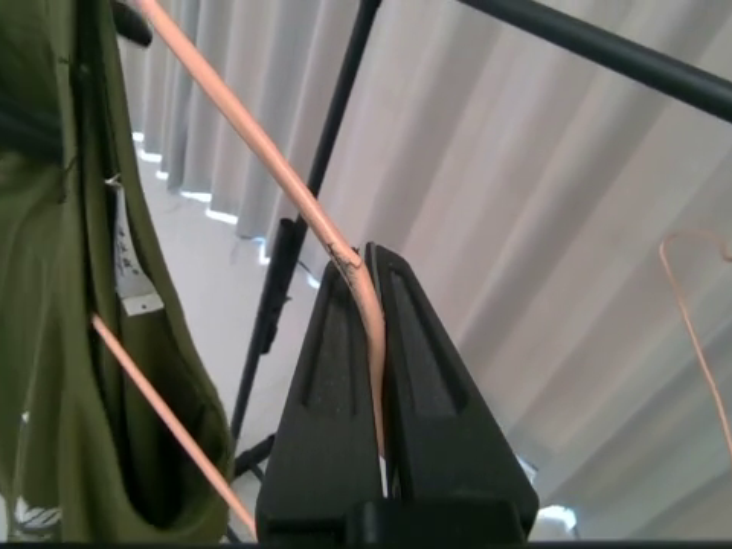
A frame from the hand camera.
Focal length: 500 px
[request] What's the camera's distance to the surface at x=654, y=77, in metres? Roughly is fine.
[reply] 0.62 m
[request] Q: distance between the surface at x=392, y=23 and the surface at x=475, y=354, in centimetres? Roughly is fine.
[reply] 94 cm
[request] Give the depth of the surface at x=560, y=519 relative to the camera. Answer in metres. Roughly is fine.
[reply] 1.37 m
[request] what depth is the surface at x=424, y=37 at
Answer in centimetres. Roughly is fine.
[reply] 126 cm
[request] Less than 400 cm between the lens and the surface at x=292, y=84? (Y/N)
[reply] Y
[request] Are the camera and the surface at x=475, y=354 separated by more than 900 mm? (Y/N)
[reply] Y
